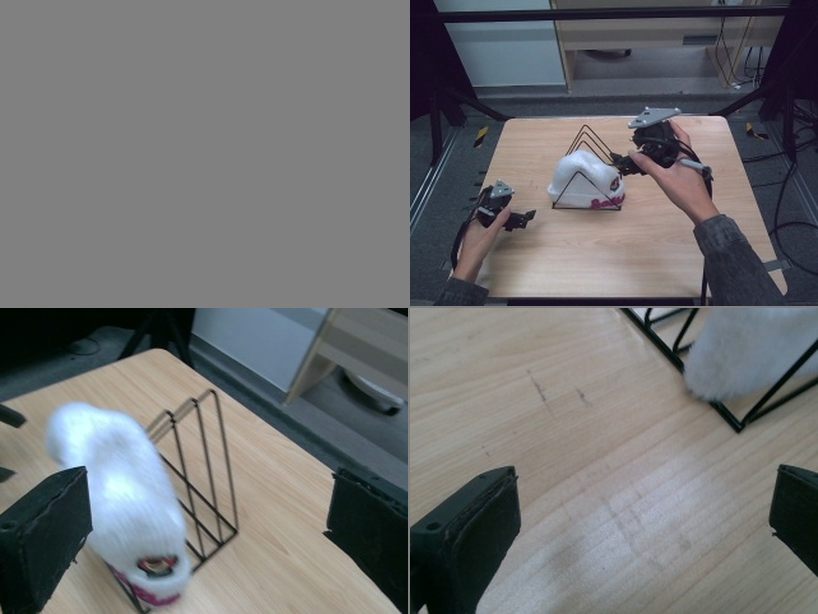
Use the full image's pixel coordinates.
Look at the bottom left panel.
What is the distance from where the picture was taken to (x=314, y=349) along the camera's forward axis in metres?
1.32

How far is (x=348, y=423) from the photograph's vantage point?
5.069 feet

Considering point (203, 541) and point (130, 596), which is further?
point (203, 541)

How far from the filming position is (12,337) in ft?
4.26

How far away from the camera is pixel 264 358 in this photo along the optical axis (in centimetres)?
150.2

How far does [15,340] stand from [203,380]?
127.5 centimetres

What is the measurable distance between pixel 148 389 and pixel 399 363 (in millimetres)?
1084

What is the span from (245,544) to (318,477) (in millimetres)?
185

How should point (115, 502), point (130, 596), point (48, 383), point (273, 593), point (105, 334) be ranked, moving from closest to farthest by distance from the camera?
point (115, 502), point (130, 596), point (273, 593), point (48, 383), point (105, 334)

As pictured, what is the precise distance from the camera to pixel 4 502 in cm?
34.3

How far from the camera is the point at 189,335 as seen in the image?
5.179ft

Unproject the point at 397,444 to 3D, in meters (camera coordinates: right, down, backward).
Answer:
(1.003, -0.090, -1.503)

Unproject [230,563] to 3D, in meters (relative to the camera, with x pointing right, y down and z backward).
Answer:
(0.033, 0.130, -0.352)

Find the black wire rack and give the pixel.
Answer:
(203, 466)

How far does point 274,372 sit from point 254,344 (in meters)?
0.19

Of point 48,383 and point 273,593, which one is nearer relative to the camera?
point 273,593

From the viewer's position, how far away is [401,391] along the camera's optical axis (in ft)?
3.87

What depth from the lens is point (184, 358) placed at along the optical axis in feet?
4.79
